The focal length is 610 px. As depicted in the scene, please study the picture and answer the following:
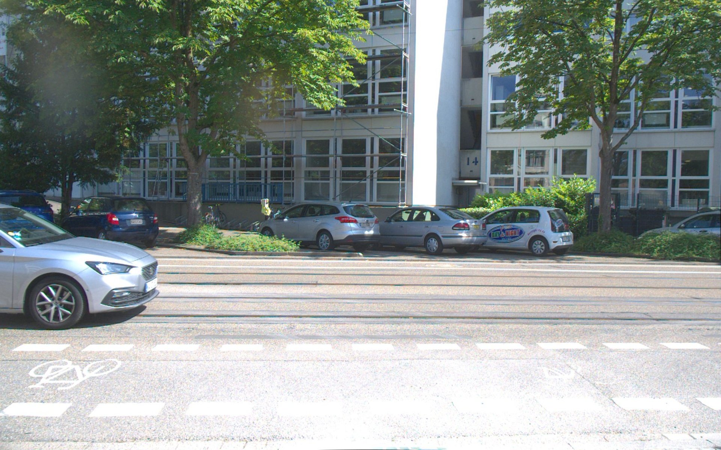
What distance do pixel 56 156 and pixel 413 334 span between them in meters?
20.6

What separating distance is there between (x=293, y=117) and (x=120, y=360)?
23.1m

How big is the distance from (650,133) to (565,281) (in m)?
21.8

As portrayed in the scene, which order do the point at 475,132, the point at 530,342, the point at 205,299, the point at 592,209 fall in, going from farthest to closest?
the point at 475,132
the point at 592,209
the point at 205,299
the point at 530,342

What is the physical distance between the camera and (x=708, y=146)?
29.5 m

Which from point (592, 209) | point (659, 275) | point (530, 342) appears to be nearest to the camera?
point (530, 342)

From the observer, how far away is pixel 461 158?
33.4 m

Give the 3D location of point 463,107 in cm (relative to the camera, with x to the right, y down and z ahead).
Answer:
(536, -600, 3358)

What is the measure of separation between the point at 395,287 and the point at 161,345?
501 centimetres

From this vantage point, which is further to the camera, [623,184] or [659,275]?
[623,184]

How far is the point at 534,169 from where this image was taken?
3596 centimetres

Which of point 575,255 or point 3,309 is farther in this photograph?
point 575,255

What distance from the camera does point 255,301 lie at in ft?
29.8

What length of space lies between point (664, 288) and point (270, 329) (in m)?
7.69

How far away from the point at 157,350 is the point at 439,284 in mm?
6046

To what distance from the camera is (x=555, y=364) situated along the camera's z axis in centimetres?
597

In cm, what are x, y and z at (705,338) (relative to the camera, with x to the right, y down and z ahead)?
(401, 132, 717)

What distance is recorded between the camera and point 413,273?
1275 centimetres

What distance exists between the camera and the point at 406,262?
1570 cm

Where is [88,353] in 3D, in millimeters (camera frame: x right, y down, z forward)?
(-2860, 1293, 6230)

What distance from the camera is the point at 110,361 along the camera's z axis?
19.5 feet

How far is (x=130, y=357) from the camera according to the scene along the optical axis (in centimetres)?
604

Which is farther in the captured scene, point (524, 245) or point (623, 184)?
point (623, 184)
